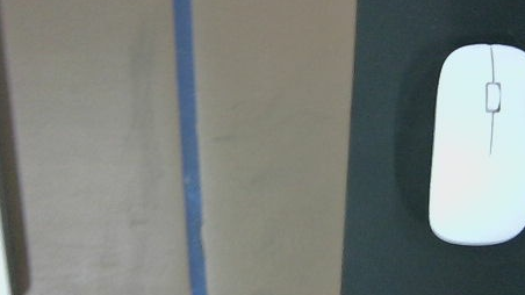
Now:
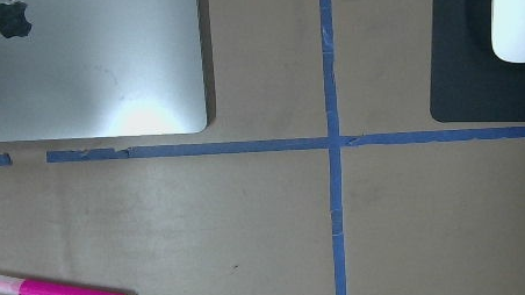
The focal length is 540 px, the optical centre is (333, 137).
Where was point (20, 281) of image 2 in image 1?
out of view
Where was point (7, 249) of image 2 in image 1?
out of view
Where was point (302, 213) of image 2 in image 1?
out of view
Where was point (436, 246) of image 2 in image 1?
out of view
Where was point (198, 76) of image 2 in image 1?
[0, 236]
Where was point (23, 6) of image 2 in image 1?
out of view
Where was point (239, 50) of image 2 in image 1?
[64, 201]
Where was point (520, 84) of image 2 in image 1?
[470, 267]
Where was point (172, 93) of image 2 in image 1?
out of view
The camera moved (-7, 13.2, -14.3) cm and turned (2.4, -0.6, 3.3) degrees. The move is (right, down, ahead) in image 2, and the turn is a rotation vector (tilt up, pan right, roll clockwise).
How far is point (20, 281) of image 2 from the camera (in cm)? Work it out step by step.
Same point in image 1: out of view, so can't triangulate
Depth by eye ≈ 48.3 cm
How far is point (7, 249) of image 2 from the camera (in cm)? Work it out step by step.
Same point in image 1: out of view, so can't triangulate
Depth by eye ≈ 48.0 cm
